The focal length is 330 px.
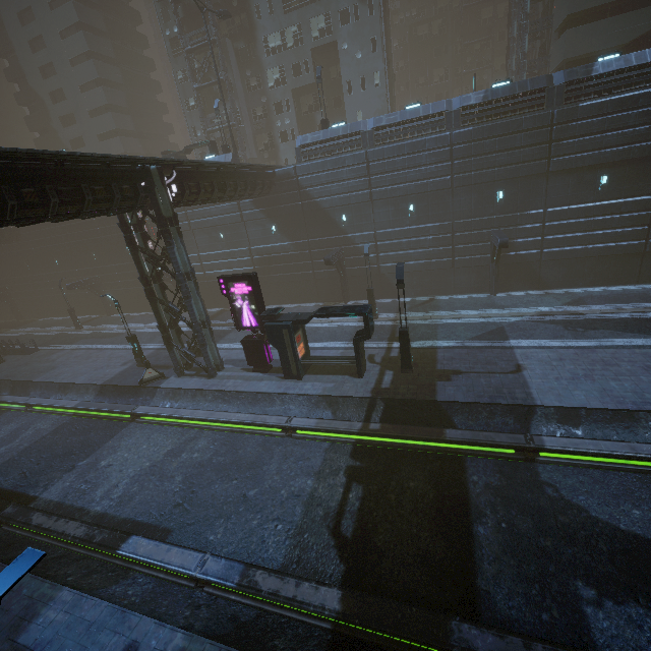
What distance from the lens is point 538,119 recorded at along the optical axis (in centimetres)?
2089

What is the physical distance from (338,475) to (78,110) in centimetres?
6117

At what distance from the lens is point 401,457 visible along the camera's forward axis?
527 inches

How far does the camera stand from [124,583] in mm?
10227

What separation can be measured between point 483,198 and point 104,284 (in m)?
40.9

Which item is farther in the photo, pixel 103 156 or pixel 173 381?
pixel 173 381

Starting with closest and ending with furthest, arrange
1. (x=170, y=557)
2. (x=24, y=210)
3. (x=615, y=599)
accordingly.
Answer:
(x=615, y=599)
(x=170, y=557)
(x=24, y=210)

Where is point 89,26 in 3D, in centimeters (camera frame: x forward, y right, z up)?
(4297, -3122, 3941)

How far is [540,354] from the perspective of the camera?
16.8m

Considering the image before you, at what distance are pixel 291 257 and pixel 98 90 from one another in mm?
40487

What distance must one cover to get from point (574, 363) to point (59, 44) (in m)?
67.4

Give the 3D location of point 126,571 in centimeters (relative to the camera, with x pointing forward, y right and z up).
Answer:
(1073, -656, -810)

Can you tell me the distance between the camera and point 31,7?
42.9 meters

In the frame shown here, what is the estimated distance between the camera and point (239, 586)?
910cm

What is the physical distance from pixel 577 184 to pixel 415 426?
20495 millimetres

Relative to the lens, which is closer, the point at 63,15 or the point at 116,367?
the point at 116,367

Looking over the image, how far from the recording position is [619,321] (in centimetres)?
1853

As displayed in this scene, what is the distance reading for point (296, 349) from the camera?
17.7 m

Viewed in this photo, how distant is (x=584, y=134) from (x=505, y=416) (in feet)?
63.6

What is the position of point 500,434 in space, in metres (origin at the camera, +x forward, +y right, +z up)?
(12.67, 6.83, -4.26)

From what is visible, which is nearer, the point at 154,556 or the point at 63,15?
the point at 154,556

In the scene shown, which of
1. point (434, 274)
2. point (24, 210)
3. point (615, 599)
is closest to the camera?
point (615, 599)

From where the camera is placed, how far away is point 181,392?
64.6 ft
